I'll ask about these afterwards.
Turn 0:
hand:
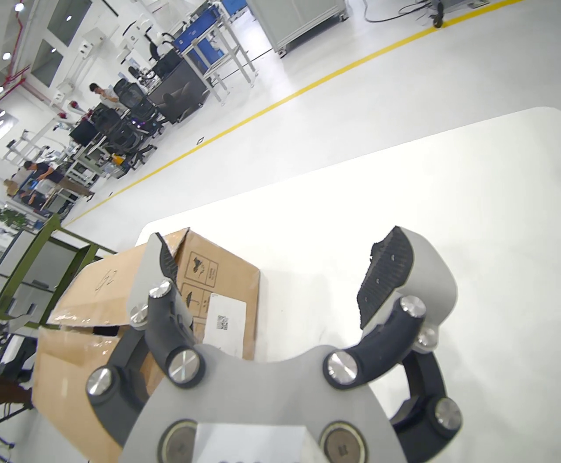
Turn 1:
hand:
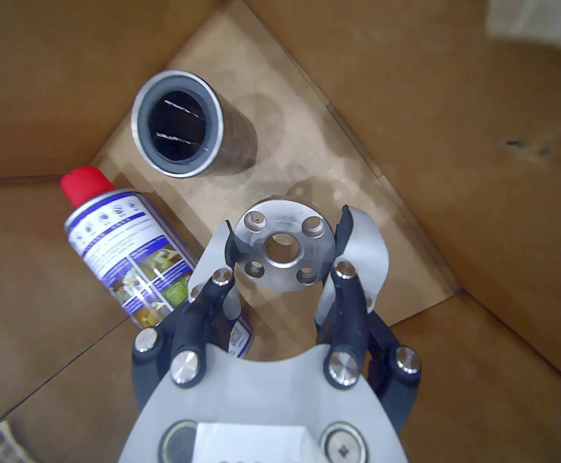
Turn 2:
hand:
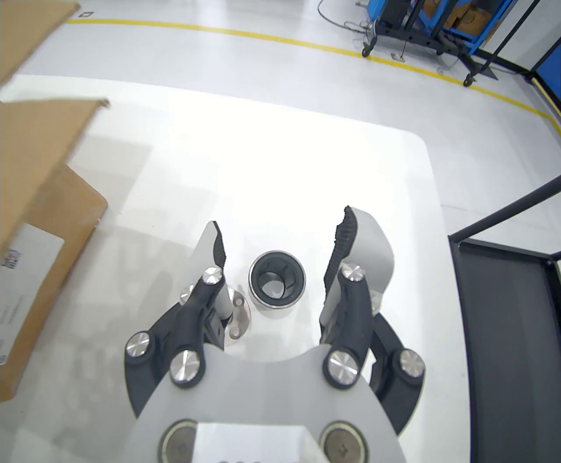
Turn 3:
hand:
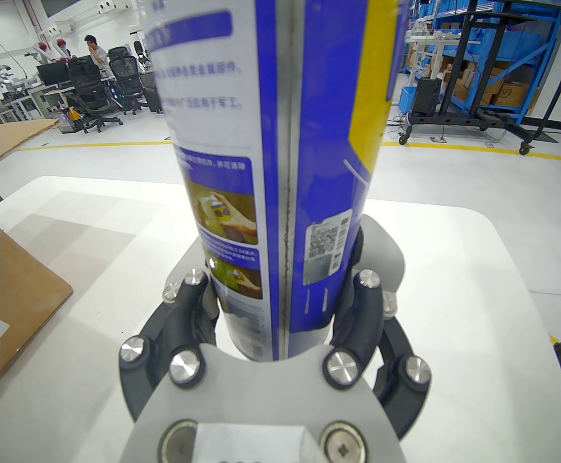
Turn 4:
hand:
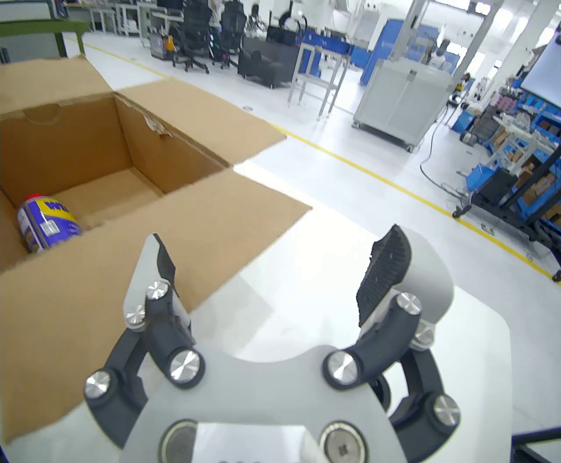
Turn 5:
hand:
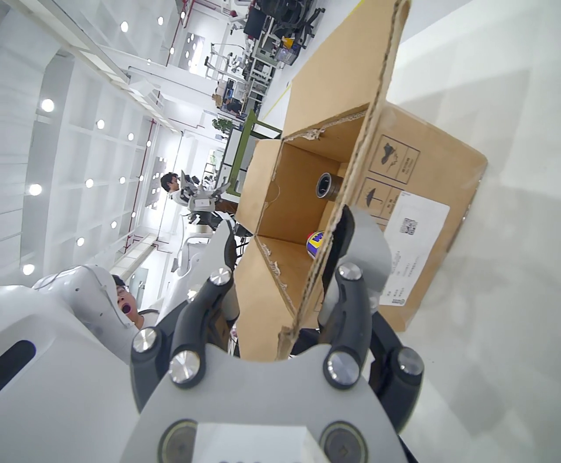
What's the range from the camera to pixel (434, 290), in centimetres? 24 cm.
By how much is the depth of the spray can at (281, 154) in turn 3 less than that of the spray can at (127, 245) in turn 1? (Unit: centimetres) 9 cm.
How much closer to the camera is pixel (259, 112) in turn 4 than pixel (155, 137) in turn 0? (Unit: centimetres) 182 cm.
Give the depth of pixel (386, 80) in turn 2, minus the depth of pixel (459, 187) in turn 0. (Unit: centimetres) 127 cm.
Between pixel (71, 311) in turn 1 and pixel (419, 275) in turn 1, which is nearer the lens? Pixel (71, 311) in turn 1.
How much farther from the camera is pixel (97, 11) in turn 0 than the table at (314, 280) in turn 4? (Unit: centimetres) 371 cm.
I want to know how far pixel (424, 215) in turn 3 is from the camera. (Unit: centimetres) 28 cm.
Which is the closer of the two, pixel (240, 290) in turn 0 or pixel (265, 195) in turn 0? Pixel (240, 290) in turn 0.
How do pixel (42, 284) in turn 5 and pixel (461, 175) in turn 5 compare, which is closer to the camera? Pixel (461, 175) in turn 5.
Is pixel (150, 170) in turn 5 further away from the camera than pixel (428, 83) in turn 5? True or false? True.
